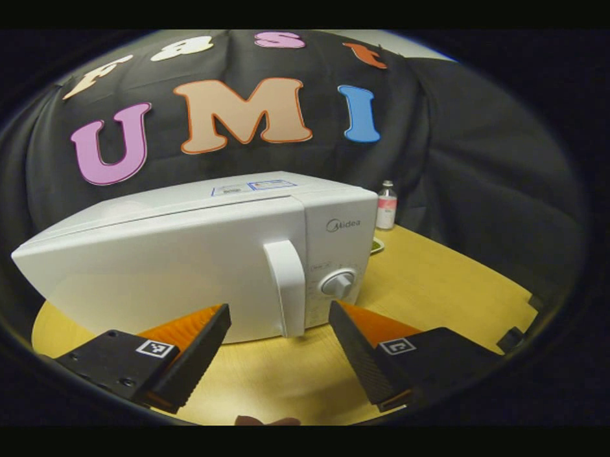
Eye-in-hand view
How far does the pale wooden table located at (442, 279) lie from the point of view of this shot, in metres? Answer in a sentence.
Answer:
I'd estimate 0.352 m.
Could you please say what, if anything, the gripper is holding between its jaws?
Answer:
The gripper isn't holding anything between its jaws.
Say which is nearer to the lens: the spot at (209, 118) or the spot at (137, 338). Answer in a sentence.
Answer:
The closer one is the spot at (137, 338).
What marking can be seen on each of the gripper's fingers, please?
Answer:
A black-and-white square marker
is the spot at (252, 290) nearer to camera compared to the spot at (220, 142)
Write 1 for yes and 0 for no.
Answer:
1
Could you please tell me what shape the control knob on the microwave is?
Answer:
The control knob is round.
